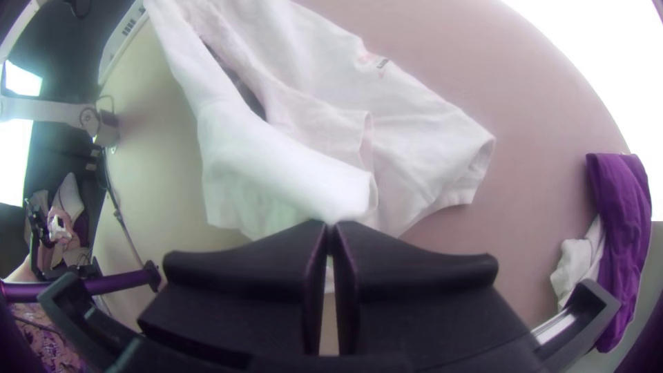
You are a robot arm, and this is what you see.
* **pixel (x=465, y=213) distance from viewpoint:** 21.6 cm.
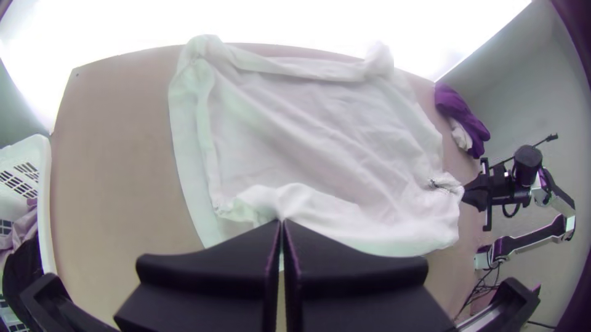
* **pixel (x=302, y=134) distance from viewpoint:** 31.3 cm.
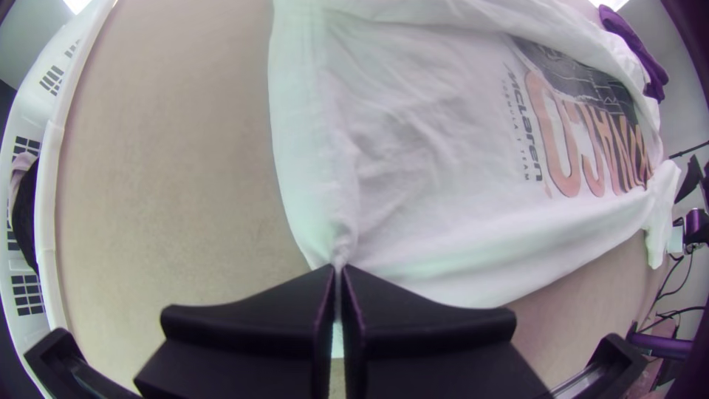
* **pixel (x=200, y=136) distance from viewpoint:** 13.2 cm.
